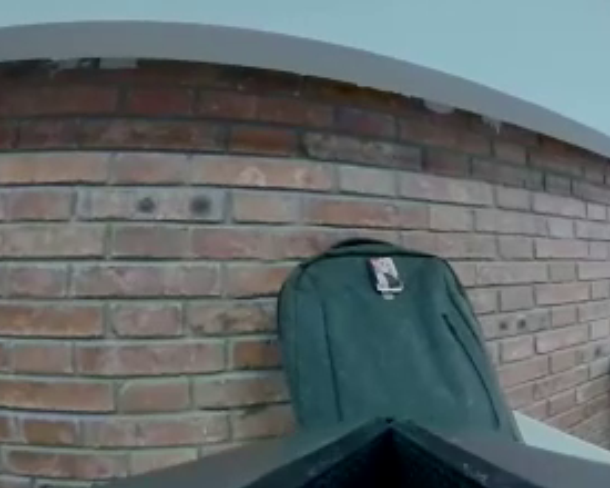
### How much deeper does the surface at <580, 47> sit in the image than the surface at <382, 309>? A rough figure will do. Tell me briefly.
Approximately 15 cm.

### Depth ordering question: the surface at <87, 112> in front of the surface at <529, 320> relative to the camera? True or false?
true

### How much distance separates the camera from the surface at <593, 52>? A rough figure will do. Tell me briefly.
It's roughly 61 cm from the lens.

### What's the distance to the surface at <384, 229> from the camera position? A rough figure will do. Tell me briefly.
Approximately 60 cm.

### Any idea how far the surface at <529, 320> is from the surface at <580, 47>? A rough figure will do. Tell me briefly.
I get 72 cm.

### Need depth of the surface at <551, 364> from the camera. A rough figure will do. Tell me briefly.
Around 65 cm.

